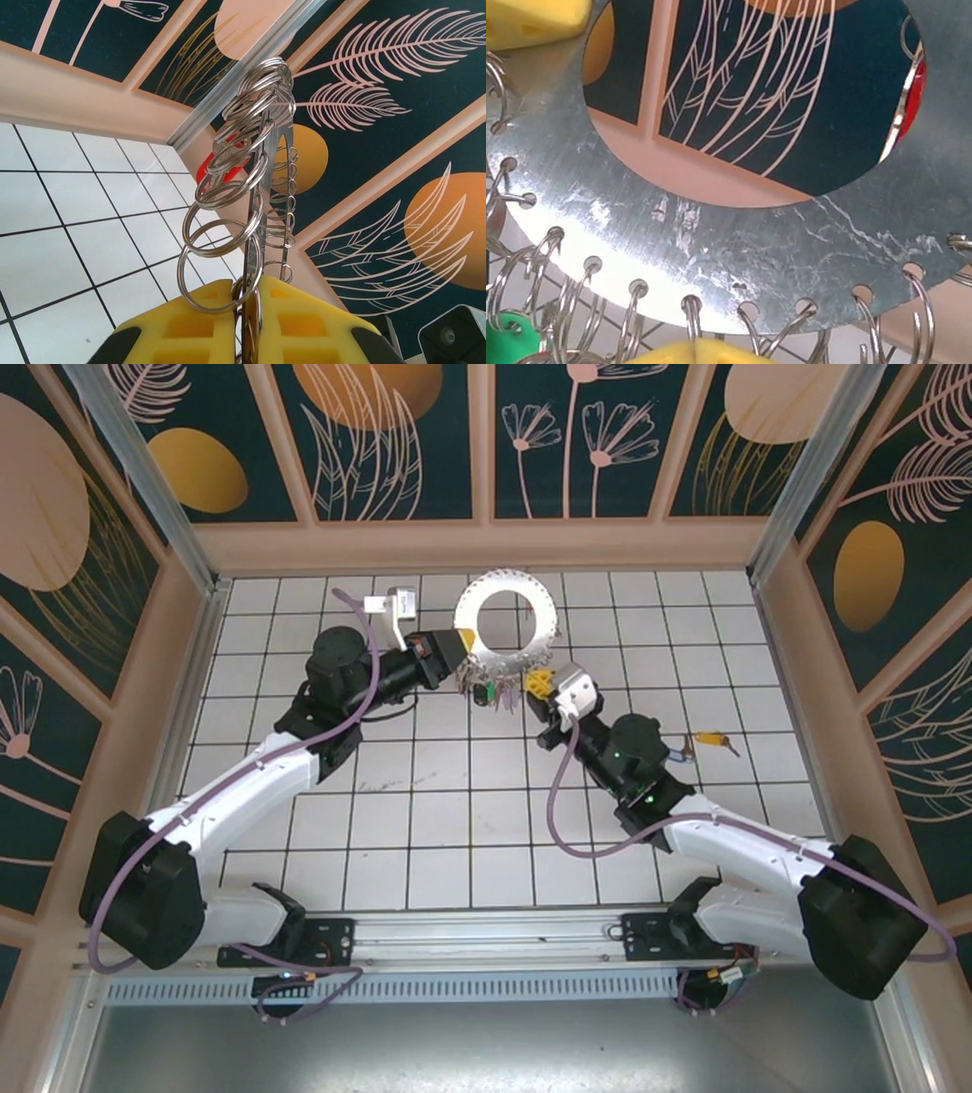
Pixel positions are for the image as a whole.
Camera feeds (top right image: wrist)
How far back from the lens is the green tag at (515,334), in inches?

4.8

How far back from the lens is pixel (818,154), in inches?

23.3

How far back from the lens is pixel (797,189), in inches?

24.2

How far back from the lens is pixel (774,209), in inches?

4.1

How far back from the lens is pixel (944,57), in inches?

4.7

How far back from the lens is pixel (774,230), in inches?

4.0

